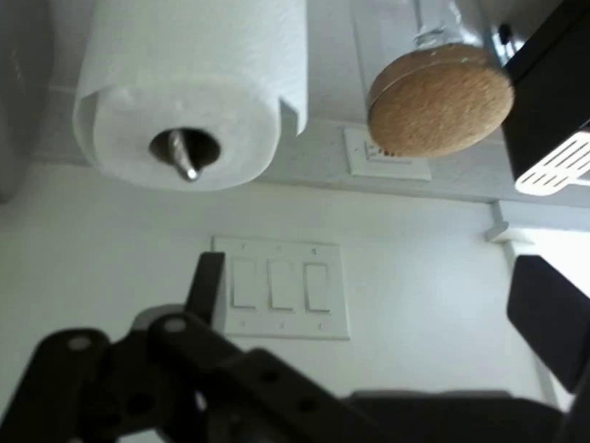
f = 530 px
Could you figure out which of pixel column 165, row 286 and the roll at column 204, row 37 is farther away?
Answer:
My answer is pixel column 165, row 286.
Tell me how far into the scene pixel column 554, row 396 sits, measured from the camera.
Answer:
I'd say 682 millimeters.
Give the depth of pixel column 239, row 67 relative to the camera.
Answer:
It's about 214 millimeters away.
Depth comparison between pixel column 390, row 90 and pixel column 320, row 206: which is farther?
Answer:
I think pixel column 320, row 206.
